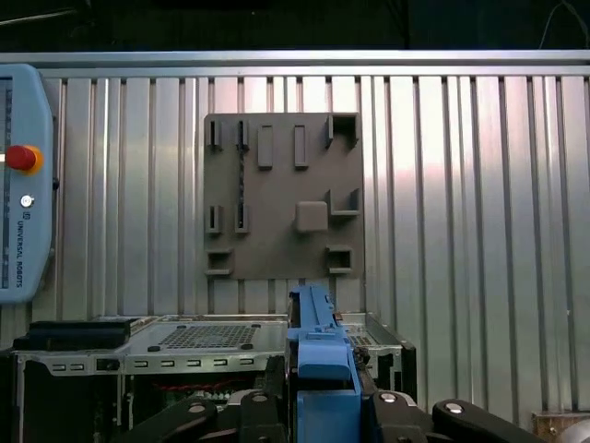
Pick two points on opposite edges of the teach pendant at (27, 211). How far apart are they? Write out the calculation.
Physical span ≈ 28.8 cm
Edge pixels: (27, 65), (27, 301)
Span in the image = 301 - 65 = 236 px
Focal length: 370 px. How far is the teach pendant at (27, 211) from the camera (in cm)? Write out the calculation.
Depth = focal length × physical span / span in the image = 370 × 28.8 / 236 = 45.2 cm
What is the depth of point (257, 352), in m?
0.307
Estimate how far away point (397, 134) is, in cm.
49.1
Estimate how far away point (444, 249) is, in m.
0.484
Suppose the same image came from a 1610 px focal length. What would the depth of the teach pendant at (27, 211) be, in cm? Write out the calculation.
Depth = focal length × physical span / span in the image = 1610 × 28.8 / 236 = 196.5 cm
